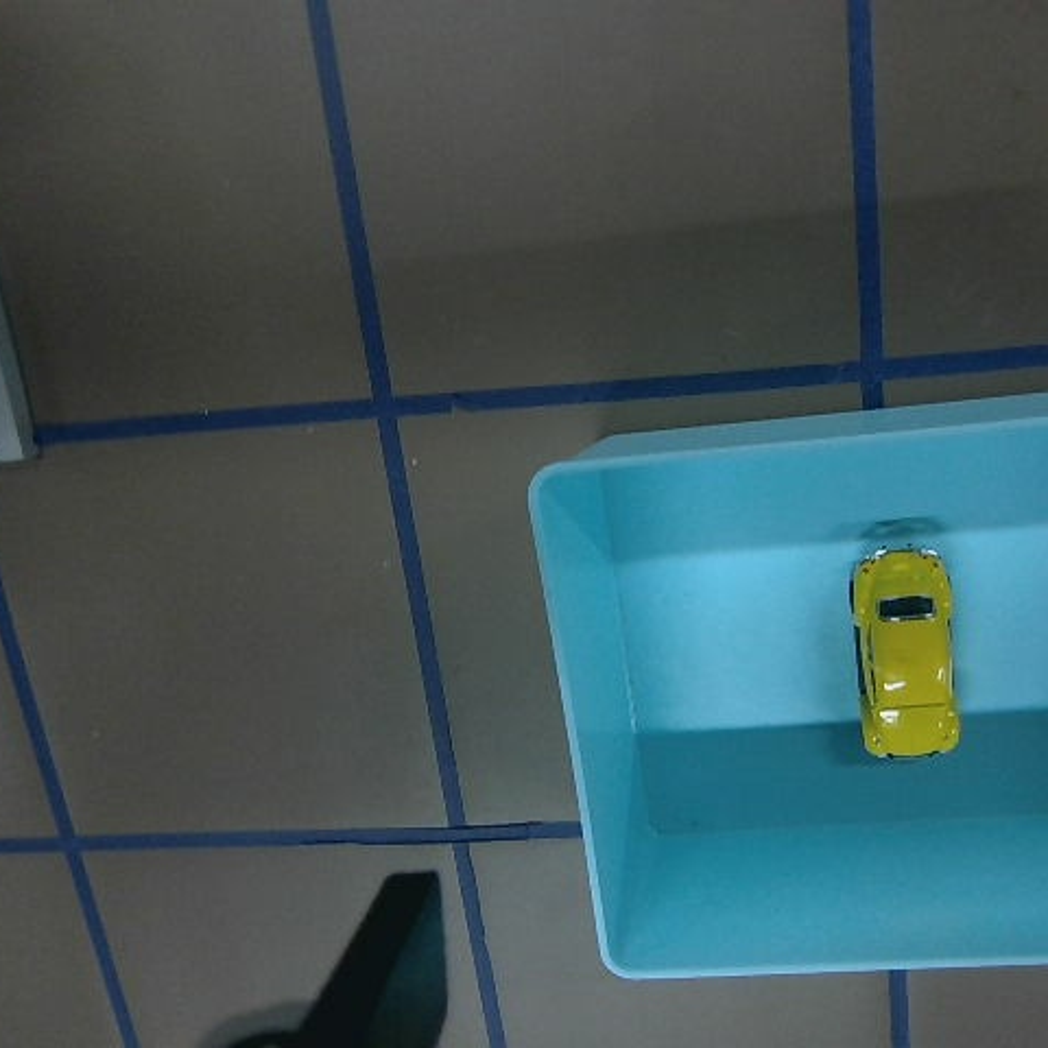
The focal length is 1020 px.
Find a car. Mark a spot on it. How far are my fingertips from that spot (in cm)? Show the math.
Where the fingertips would meet: pixel (744, 889), depth ≈ 16.0 cm
Car: pixel (900, 588), depth ≈ 47.6 cm
Ahead = object depth − fingertip depth = 47.6 − 16.0 = 31.6 cm
Right of the fingertips ≈ 9.6 cm
Down from the fingertips ≈ -2.8 cm
Total distance = √(ahead² + right² + down²) = √(31.6² + 9.6² + (-2.8)²) = 33.1 cm
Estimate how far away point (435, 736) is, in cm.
55.6
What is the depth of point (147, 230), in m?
0.49
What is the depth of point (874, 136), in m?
0.45
